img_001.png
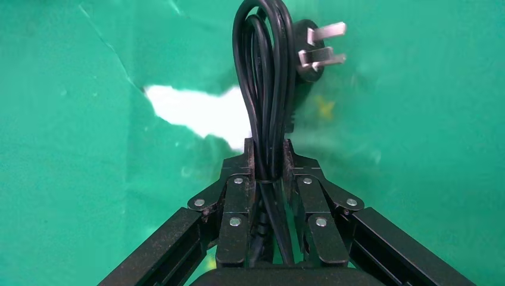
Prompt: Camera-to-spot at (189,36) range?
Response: It's roughly 0.187 m from the lens.

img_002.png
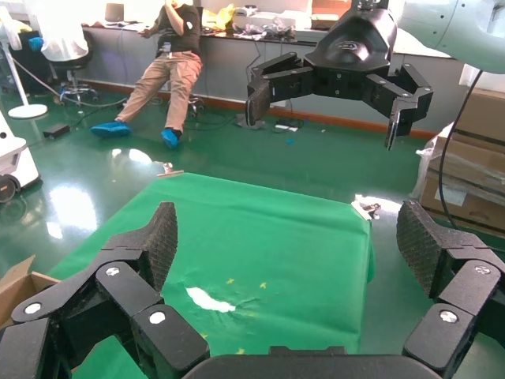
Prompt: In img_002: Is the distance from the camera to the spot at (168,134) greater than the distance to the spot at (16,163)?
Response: Yep

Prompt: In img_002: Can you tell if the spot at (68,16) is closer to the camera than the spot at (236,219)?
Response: Nope

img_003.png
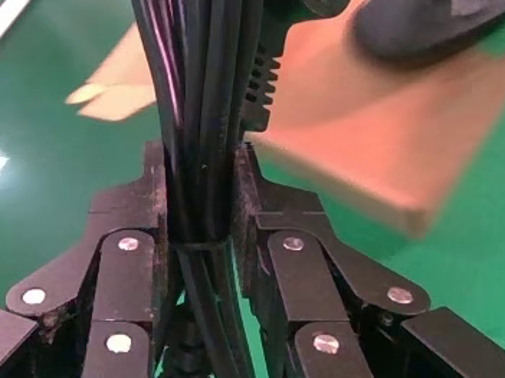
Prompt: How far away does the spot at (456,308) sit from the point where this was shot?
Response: About 0.383 m from the camera.

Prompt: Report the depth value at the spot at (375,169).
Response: 0.424 m or so.

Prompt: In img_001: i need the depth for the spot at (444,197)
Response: The spot at (444,197) sits about 0.161 m away.

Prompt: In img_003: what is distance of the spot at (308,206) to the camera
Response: 0.138 m, roughly.

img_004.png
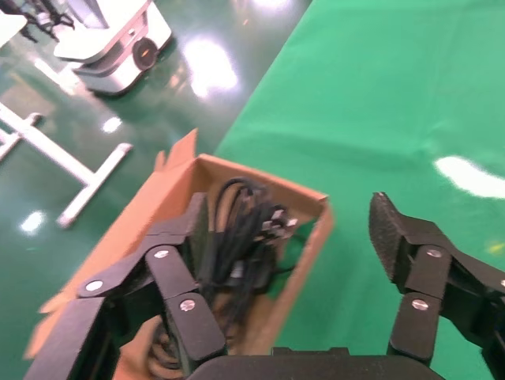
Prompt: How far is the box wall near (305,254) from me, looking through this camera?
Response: Its depth is about 0.341 m.

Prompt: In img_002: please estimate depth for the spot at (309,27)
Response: Maybe 2.891 m.

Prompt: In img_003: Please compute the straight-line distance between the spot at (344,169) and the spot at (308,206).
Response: Estimated: 0.261 m.

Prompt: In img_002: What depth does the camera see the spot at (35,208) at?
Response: About 2.132 m.

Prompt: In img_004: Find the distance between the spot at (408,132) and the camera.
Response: I'd estimate 0.396 m.

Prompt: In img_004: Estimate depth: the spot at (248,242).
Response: About 0.333 m from the camera.

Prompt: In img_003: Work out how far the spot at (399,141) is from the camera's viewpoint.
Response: The depth is 0.428 m.

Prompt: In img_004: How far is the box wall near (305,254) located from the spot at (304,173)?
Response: Somewhere around 0.115 m.

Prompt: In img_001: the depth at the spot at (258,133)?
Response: About 0.150 m.

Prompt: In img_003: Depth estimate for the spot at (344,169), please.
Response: I'd estimate 0.395 m.

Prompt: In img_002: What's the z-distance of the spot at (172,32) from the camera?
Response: It's about 2.962 m away.

